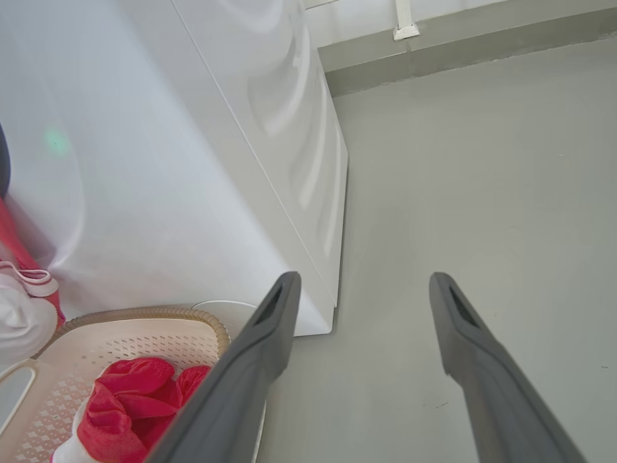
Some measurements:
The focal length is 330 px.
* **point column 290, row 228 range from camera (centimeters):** 35
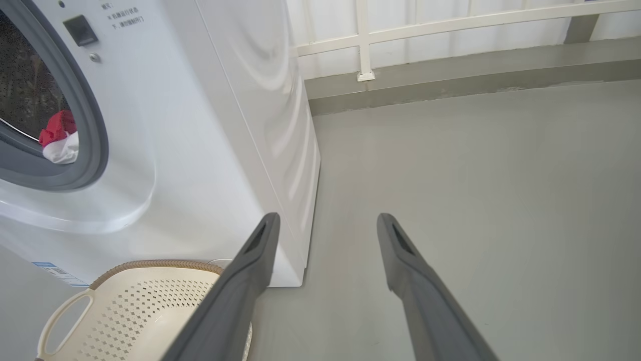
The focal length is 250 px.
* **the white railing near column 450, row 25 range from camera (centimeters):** 94
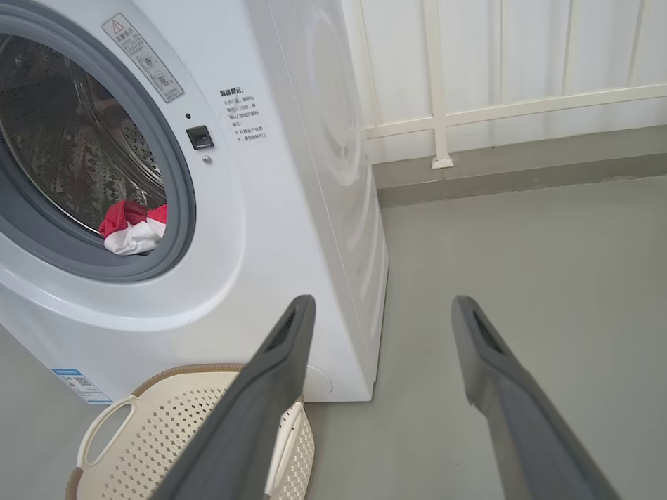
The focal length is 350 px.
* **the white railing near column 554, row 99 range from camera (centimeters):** 110
